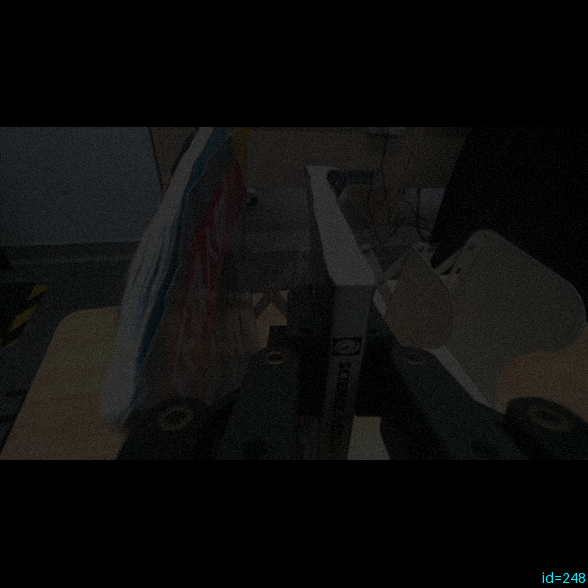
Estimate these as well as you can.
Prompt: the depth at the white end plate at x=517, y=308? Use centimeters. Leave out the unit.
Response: 32.0

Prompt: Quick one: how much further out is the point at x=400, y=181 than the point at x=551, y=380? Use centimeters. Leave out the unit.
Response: 120.0

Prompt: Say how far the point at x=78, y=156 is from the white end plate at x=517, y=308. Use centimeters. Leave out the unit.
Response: 151.7

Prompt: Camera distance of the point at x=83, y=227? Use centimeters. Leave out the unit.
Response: 140.0

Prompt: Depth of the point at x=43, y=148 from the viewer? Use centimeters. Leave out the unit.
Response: 115.1

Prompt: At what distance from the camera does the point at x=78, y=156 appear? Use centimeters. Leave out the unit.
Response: 119.4

